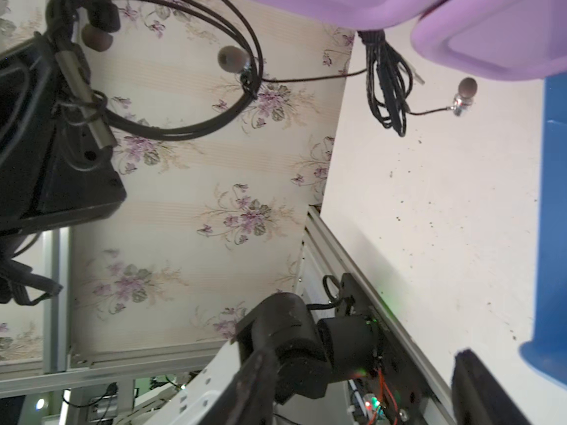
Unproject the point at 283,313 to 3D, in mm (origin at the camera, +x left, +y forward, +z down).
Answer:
(-4, 354, 93)

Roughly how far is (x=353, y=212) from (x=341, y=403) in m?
0.239

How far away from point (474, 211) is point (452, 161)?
0.169ft

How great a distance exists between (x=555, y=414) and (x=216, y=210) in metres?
0.545

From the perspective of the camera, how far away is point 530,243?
0.204 meters

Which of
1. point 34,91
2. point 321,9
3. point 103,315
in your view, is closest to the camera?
point 321,9

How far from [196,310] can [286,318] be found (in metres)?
0.390

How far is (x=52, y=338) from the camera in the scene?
2.062ft

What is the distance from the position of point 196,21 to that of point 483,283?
1.711 ft

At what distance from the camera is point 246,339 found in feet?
1.166

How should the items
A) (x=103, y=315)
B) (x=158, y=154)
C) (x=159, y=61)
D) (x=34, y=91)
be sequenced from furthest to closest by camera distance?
(x=103, y=315) > (x=158, y=154) > (x=159, y=61) > (x=34, y=91)

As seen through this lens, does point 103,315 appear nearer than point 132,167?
No

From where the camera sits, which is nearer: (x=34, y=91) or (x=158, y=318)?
(x=34, y=91)

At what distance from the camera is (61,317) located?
24.69 inches

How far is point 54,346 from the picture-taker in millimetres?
637

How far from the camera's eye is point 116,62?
53.3 centimetres

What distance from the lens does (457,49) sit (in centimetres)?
11.2

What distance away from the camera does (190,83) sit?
558mm

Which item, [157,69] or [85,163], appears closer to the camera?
[85,163]

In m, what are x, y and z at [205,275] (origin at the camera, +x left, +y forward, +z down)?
(0.135, 0.676, 0.104)

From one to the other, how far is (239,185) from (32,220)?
45.0cm

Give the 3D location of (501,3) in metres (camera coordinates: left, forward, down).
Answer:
(-0.061, 0.079, -0.055)

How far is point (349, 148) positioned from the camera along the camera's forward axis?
19.58 inches
